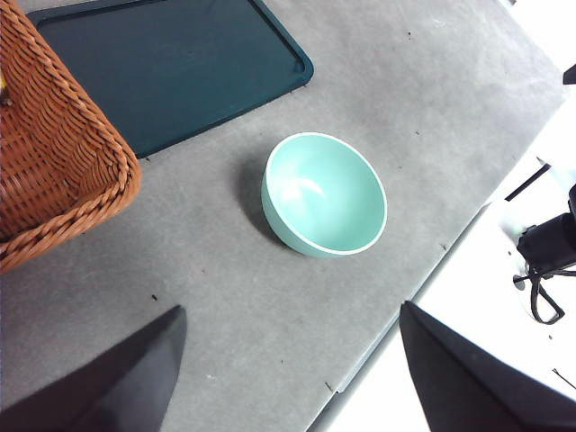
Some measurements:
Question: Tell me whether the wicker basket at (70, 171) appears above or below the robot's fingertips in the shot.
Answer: Above.

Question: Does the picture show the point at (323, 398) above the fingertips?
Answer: No.

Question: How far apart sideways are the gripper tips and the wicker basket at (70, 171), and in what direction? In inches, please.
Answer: 7 inches to the left.

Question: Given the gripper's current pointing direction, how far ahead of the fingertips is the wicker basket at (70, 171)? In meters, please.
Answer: 0.19 meters.

